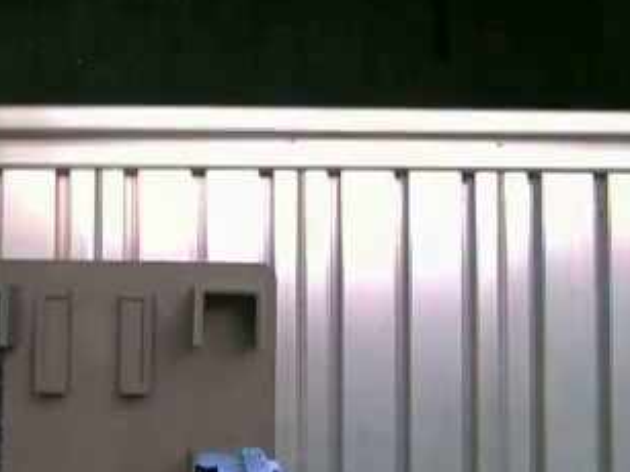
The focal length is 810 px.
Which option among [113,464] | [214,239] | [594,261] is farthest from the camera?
[594,261]

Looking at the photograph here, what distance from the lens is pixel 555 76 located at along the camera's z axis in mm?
1374

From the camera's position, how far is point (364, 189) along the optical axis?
0.488m

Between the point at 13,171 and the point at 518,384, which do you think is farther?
the point at 518,384

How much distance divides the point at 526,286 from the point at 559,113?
0.104m

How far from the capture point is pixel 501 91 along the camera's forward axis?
135.7 centimetres

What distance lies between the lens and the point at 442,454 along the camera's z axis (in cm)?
47.9

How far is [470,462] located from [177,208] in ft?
0.743

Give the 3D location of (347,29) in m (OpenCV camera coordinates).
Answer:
(0.048, -0.326, 1.331)

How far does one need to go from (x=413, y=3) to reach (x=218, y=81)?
337mm

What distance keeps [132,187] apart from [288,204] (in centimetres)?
9.2

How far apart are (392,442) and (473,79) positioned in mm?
972

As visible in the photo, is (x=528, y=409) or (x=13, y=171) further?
(x=528, y=409)

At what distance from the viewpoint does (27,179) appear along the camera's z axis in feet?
1.504

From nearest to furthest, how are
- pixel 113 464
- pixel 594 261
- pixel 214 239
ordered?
1. pixel 113 464
2. pixel 214 239
3. pixel 594 261

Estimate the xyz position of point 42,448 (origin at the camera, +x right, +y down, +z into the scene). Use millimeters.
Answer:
(-153, 119, 435)

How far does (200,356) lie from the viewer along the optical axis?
1.487 feet

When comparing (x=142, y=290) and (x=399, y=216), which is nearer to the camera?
(x=142, y=290)

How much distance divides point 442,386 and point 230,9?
3.162 feet

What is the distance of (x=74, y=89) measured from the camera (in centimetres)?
126.1

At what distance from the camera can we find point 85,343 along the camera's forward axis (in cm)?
44.2

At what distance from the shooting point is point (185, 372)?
0.451 m

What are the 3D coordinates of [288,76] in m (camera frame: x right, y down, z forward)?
(-0.045, -0.250, 1.308)
